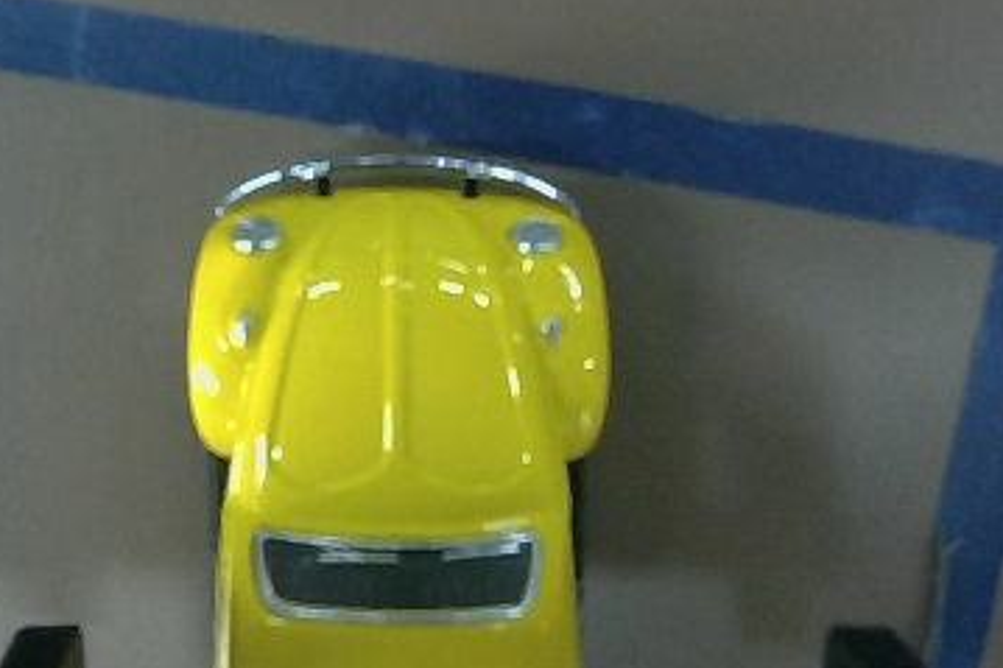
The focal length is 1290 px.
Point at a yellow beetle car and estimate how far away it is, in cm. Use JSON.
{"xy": [398, 314], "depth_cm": 13.8}
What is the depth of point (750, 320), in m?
0.17
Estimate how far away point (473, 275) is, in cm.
13.9
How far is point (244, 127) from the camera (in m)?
0.17
